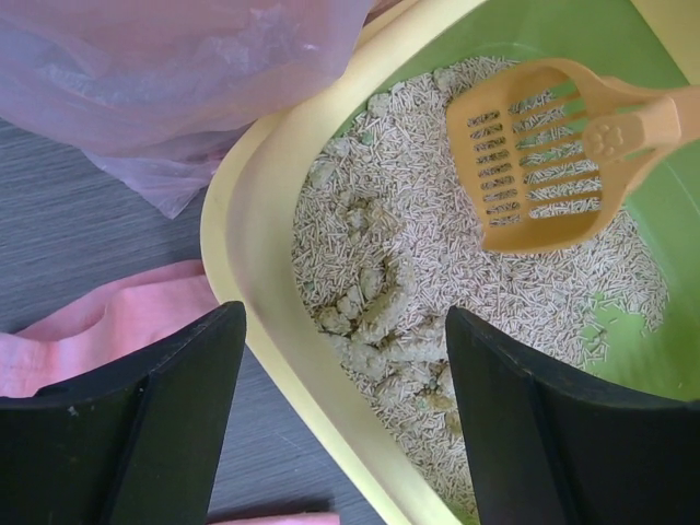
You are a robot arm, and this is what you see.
- distance from camera to point 645,100: 172 mm
- distance camera to point 225,282: 204 mm
- point 225,305 range from camera: 138 mm
- more remote of point 34,138 and point 301,22: point 34,138
- point 488,491/point 170,251 farther from lens: point 170,251
- point 645,100 to point 301,22 dist: 147 mm
- Euclidean distance point 225,282 to point 225,305: 69 mm
